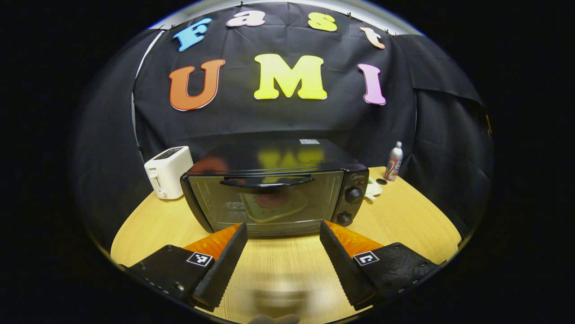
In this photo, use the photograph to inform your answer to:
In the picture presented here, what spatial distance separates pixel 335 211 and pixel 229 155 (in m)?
0.248

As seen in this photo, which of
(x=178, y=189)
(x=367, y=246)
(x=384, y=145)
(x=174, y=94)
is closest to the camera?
(x=367, y=246)

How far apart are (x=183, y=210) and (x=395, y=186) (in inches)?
29.43

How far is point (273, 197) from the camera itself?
0.736ft

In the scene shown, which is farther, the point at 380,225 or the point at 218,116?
the point at 218,116

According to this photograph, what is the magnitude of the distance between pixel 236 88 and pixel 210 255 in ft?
2.072

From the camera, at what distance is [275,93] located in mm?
534

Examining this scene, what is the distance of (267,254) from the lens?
0.239m

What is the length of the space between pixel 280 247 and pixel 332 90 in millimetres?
694

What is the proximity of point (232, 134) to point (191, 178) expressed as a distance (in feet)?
1.384

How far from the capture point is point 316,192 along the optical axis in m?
0.224

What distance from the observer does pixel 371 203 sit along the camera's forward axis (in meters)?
0.368

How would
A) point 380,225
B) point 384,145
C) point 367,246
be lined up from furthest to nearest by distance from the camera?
point 384,145 > point 380,225 > point 367,246

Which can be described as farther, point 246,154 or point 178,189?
point 178,189

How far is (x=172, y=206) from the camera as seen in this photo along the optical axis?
0.339m

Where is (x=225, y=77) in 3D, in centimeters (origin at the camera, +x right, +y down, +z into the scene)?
(-26.1, -43.0, 46.7)

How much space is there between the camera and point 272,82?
0.513 m

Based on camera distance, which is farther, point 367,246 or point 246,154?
point 246,154

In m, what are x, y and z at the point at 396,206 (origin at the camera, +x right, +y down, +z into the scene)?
(0.346, 0.148, 0.332)

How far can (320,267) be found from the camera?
0.203m

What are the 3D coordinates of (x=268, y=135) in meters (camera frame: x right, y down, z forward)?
(-0.072, -0.145, 0.596)

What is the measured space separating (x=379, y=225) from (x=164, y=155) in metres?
0.733

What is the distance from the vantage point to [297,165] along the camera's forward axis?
22.6cm
